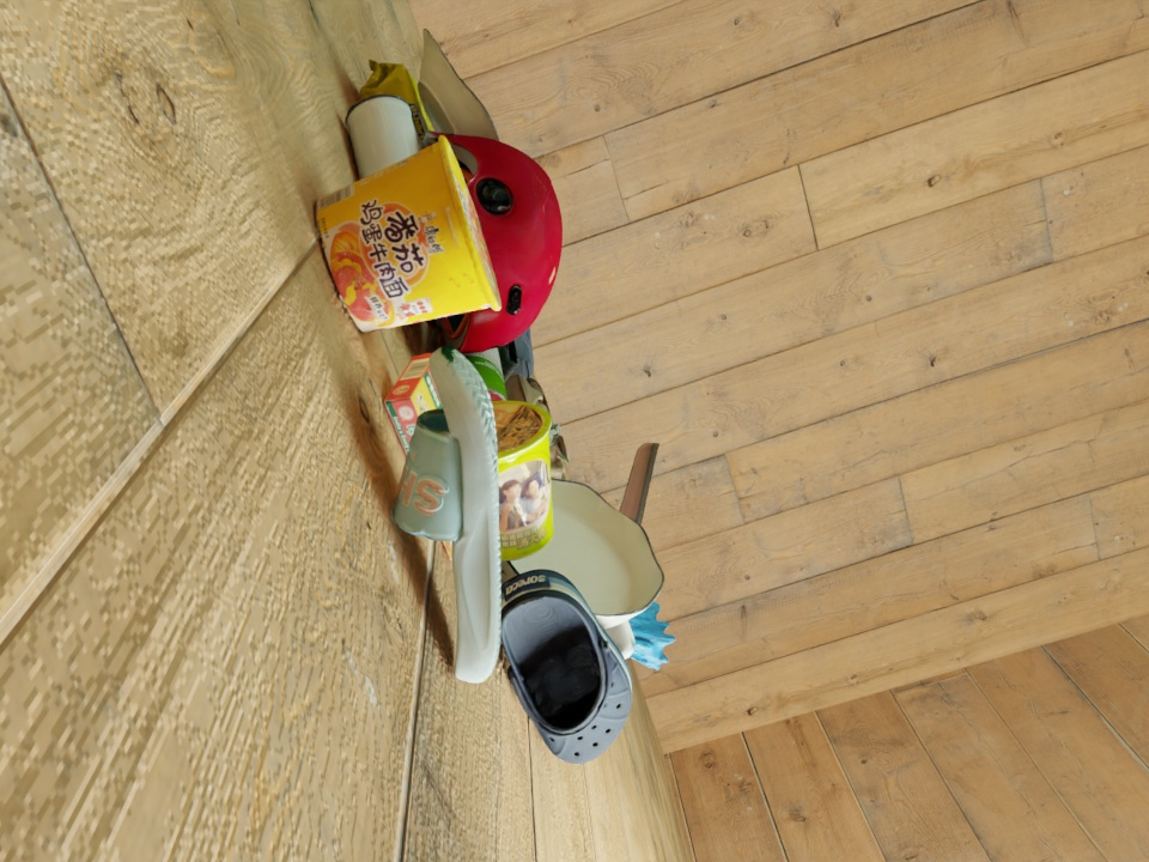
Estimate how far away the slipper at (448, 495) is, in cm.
77.1
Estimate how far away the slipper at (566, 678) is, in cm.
103.4
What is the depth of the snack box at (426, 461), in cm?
90.3
